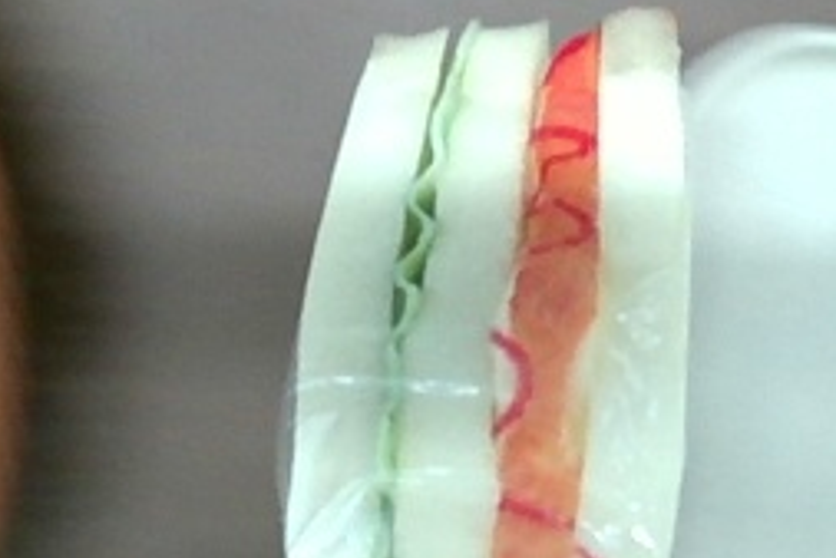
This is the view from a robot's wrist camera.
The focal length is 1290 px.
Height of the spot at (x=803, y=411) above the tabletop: 0.0 cm
